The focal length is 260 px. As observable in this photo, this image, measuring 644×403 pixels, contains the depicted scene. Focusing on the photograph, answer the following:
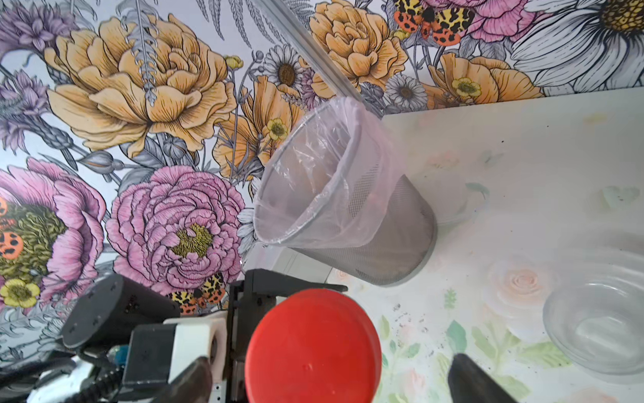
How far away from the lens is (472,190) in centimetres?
50.2

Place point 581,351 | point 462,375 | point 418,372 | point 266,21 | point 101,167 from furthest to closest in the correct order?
point 266,21 > point 101,167 > point 418,372 > point 581,351 > point 462,375

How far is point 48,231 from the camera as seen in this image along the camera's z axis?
0.562 meters

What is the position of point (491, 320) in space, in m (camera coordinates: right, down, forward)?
(0.261, 0.170, 0.377)

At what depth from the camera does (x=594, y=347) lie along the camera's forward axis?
29.0 centimetres

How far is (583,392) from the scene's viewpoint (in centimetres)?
27.9

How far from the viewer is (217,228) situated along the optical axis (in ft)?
2.393

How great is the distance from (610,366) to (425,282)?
0.248m

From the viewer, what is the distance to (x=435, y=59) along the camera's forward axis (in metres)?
0.564

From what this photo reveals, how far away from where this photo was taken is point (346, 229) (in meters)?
0.362

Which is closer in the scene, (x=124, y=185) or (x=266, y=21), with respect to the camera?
(x=124, y=185)

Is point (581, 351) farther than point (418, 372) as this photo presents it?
No

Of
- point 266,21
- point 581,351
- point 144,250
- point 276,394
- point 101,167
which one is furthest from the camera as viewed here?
point 266,21

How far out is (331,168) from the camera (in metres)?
0.554

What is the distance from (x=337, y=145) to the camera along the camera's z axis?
530 millimetres

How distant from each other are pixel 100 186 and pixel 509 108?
0.893 meters

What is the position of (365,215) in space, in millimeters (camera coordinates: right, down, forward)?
(63, 20, 366)

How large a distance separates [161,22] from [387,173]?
0.597 meters

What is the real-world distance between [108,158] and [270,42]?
472 mm

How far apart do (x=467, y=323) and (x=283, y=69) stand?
71.9cm

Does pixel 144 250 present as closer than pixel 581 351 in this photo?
No

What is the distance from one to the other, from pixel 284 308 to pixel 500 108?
0.619 m

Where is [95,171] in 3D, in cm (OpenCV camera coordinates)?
(-49.4, -5.9, 58.5)
